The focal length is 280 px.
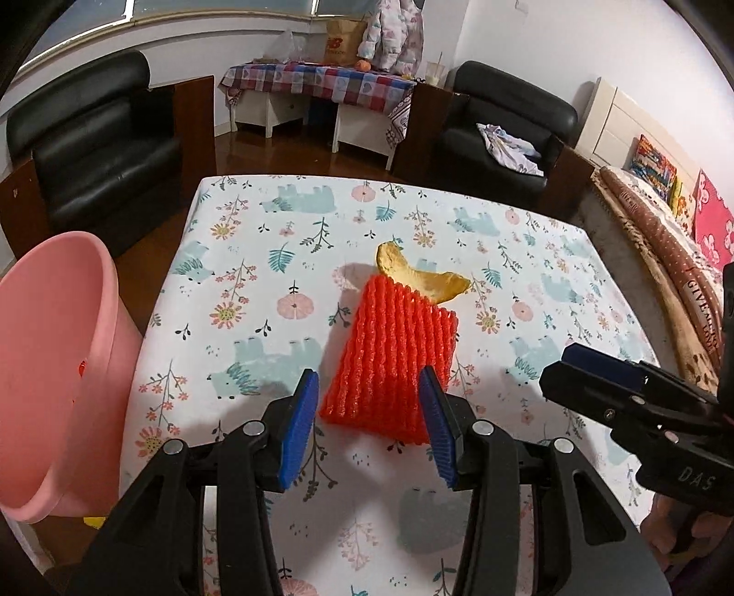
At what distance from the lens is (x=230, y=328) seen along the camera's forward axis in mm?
156

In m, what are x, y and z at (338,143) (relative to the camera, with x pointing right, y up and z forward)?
(-0.181, 0.967, 1.524)

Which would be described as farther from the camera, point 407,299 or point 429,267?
point 429,267

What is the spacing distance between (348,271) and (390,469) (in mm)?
136

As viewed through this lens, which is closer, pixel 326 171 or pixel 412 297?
pixel 412 297

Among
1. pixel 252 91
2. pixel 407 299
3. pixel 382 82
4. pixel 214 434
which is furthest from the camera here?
pixel 252 91

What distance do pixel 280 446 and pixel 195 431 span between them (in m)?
0.08

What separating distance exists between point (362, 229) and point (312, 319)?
103 millimetres

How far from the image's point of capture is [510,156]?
1035 mm

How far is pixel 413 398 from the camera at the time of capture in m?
0.14

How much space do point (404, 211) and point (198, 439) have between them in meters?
0.25

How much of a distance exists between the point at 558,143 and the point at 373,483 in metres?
1.51

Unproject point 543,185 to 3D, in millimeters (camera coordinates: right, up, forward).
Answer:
(783, 519, 1009)

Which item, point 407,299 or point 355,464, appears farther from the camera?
point 407,299

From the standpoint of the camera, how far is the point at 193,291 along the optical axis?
0.528ft

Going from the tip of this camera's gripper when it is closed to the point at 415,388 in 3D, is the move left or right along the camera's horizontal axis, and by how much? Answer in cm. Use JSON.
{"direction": "right", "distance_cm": 2.4}

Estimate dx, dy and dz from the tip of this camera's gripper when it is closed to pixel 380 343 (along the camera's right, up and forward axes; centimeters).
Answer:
(0.7, 1.3, 1.9)

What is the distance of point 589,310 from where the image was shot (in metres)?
0.24

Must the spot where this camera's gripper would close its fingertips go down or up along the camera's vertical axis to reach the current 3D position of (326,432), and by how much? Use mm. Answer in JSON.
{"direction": "down", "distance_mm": 31}

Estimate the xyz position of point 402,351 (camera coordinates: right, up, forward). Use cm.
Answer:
(1.8, -2.6, 14.8)

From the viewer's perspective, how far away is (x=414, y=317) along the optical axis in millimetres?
165

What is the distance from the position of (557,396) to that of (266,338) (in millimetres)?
156

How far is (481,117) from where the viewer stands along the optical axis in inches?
50.07

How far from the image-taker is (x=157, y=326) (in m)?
0.14

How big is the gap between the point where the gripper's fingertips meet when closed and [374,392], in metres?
0.01

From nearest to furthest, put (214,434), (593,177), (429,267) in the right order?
(214,434)
(429,267)
(593,177)

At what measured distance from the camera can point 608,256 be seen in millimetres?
685
